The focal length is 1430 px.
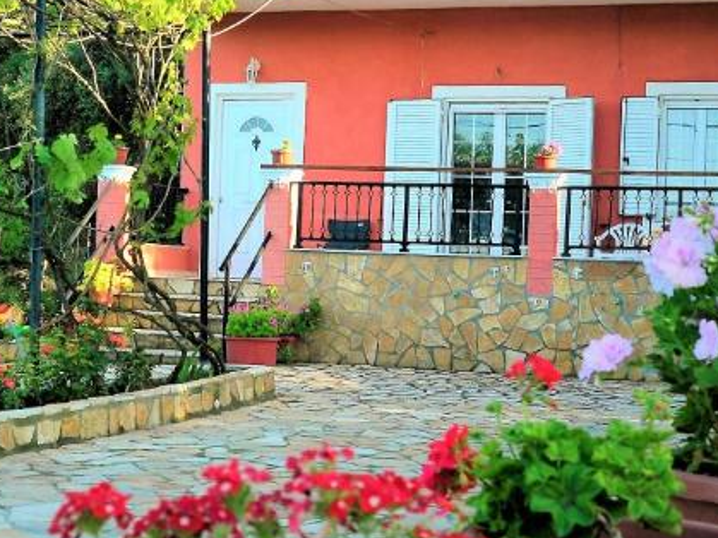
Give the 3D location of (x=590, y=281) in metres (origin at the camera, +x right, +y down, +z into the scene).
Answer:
(2.14, 0.11, 13.68)

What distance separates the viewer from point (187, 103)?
9.94 meters

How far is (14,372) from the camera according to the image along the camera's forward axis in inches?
314

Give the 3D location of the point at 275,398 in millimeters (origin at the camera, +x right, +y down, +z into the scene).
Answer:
(-635, 968, 10775)

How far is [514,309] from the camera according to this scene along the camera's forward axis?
13.8 metres

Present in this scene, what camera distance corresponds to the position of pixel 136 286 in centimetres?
1422

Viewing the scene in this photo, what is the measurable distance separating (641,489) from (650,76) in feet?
43.3

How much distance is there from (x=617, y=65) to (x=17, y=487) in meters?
10.5

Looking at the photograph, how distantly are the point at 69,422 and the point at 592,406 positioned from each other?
475 centimetres

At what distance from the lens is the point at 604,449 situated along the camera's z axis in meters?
2.69

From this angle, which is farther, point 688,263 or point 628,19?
point 628,19

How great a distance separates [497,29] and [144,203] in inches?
295

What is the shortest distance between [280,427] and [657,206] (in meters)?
6.90

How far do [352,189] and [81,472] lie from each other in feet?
28.5

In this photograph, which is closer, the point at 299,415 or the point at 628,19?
the point at 299,415

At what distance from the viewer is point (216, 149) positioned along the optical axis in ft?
53.5

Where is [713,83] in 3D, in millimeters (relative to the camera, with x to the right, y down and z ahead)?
(3661, -1946, 15267)

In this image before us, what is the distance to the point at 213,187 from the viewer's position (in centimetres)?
1631

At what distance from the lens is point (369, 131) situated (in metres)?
16.1

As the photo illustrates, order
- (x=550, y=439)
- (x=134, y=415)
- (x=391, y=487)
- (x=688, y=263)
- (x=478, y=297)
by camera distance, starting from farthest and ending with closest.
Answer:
(x=478, y=297) → (x=134, y=415) → (x=688, y=263) → (x=550, y=439) → (x=391, y=487)

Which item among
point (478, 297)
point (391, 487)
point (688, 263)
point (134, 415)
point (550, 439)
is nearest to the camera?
point (391, 487)

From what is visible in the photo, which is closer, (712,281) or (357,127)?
(712,281)

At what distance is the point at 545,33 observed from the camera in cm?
1564
